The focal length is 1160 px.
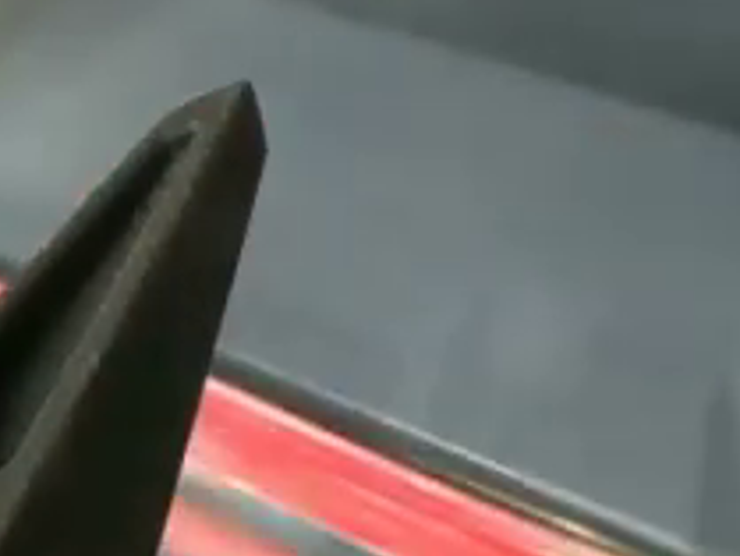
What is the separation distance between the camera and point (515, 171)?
0.396 m

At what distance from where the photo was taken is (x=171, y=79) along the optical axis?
1.492 ft

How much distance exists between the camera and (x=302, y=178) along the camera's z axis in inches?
16.49

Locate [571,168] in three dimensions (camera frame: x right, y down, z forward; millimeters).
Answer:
(69, -37, 391)

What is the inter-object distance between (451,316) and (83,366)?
0.290 meters

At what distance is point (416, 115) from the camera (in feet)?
1.375

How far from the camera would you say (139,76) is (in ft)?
1.509

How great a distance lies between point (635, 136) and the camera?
0.389m

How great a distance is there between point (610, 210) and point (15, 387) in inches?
11.93

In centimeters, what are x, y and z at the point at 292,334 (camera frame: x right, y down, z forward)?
(-2.3, 1.7, 39.1)

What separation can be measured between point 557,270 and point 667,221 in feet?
0.130

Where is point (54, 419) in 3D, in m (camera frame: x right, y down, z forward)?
(-0.021, 0.009, 0.087)

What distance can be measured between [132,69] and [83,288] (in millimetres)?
376

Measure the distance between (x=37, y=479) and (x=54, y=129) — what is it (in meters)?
0.390

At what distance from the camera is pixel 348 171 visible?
41.5cm

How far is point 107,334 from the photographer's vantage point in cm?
9.4

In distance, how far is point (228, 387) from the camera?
1.283 ft

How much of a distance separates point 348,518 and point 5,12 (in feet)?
0.832
